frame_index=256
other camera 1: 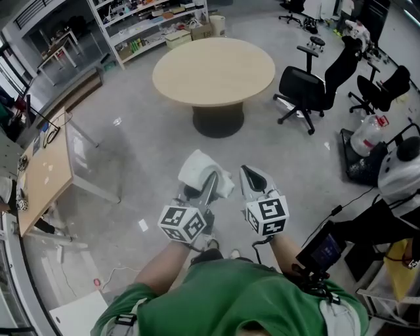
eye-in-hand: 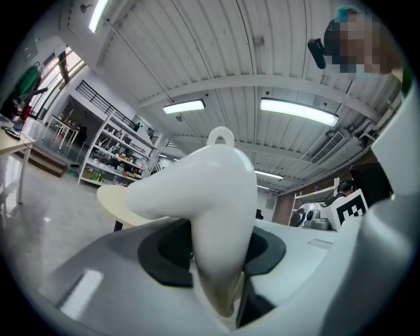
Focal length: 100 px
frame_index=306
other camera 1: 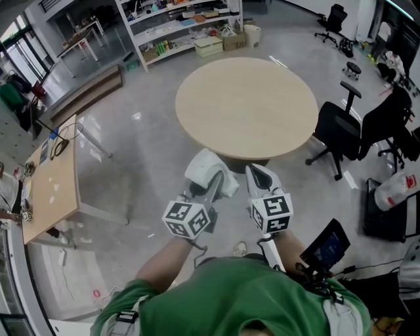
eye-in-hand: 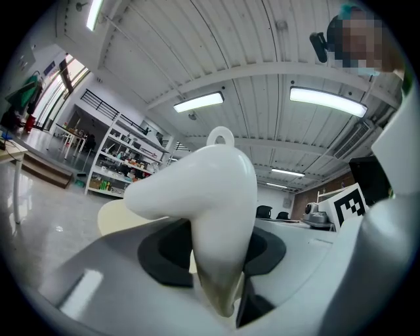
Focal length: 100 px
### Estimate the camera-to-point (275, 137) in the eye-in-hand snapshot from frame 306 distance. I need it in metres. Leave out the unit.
2.22

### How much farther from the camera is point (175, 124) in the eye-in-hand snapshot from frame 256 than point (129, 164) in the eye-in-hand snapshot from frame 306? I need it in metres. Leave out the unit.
1.25

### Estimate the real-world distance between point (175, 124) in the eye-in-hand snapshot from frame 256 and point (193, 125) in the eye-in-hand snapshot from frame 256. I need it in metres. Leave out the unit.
0.79

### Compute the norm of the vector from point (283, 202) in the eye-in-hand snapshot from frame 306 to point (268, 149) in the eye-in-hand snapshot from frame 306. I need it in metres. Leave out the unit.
3.76

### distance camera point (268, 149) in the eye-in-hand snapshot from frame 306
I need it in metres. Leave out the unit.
2.89

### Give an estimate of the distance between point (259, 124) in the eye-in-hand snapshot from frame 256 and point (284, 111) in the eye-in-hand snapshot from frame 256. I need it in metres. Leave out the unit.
0.91

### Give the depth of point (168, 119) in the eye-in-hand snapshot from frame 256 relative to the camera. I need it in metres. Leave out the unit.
3.16

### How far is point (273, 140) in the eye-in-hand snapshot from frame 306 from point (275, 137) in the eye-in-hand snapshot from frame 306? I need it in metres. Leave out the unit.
0.13

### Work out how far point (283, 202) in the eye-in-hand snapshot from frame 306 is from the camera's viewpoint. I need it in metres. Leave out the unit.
4.53

